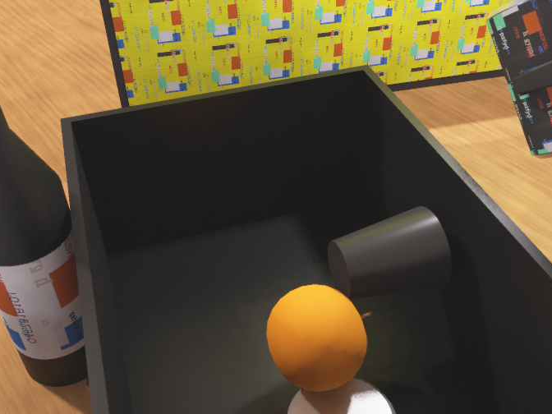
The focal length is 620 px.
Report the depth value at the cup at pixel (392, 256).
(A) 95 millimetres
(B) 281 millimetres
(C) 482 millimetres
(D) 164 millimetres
C
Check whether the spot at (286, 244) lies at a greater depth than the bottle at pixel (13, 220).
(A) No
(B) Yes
B
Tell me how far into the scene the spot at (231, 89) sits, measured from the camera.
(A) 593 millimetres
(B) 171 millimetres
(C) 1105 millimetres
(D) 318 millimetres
A
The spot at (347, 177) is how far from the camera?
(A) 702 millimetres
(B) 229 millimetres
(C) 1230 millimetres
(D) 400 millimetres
A
